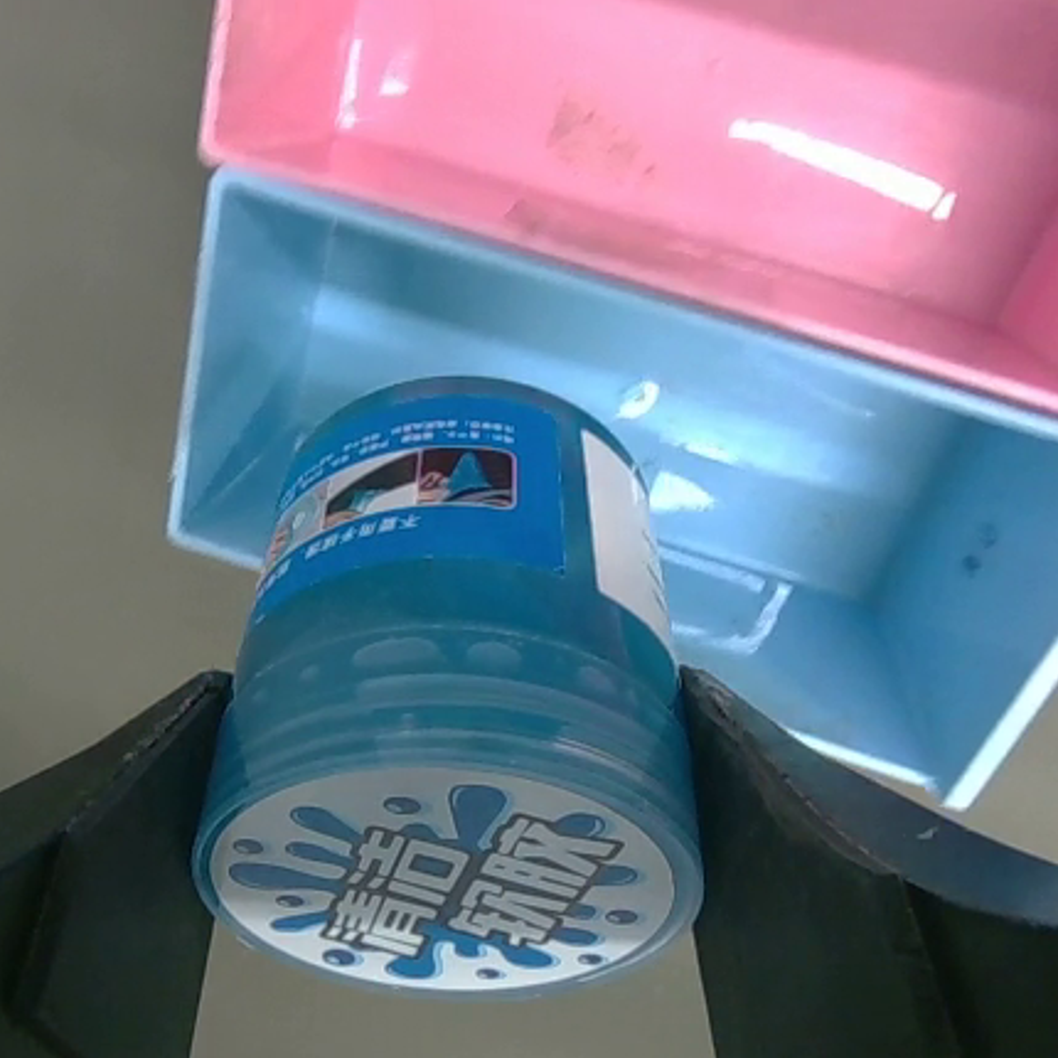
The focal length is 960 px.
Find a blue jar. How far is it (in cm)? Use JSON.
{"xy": [449, 768], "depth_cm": 10.0}
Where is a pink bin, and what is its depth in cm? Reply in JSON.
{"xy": [707, 156], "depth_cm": 21.0}
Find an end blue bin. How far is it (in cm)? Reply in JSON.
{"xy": [827, 572], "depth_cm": 24.3}
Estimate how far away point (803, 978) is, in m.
0.088
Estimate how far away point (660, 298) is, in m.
0.159
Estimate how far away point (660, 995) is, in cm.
31.8
